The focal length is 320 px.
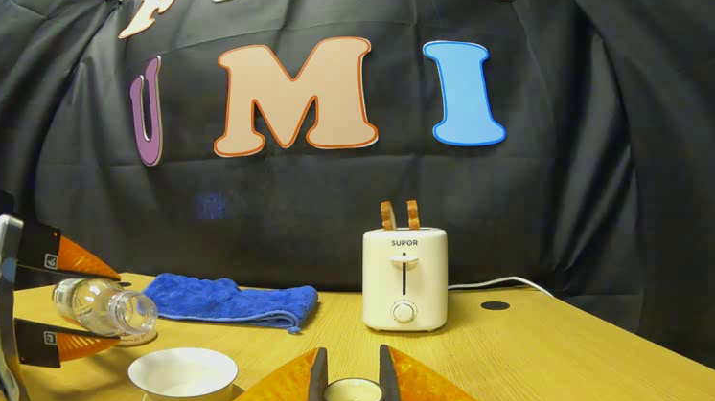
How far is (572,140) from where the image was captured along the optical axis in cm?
57.6

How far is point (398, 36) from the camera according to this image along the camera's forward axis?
0.676m

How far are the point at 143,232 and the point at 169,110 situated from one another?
39.1cm

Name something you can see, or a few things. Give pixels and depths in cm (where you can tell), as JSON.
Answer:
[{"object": "wooden table", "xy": [586, 374], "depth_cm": 20.6}, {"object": "folded blue cloth", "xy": [231, 300], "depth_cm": 49.2}, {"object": "white porcelain bowl", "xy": [184, 377], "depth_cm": 17.5}, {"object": "cream toaster", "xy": [403, 278], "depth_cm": 41.6}, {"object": "clear plastic water bottle", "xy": [104, 305]}]

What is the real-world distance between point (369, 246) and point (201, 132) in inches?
21.84

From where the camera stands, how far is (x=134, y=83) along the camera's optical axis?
725 mm

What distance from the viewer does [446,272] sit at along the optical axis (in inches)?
16.60

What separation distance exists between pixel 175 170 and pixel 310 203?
0.379 metres

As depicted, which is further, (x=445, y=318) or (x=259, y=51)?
(x=259, y=51)

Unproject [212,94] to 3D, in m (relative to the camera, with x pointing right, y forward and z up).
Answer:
(-0.376, 0.697, 0.320)

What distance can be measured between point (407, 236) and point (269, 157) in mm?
420

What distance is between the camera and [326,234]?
687mm

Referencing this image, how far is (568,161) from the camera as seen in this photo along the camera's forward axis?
22.80 inches

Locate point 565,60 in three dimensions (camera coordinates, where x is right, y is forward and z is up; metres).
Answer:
(0.529, 0.584, 0.420)

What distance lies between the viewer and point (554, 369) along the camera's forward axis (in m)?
0.238

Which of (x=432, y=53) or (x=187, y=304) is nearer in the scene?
(x=187, y=304)

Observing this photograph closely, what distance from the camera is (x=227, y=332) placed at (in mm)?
407

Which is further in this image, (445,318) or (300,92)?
(300,92)
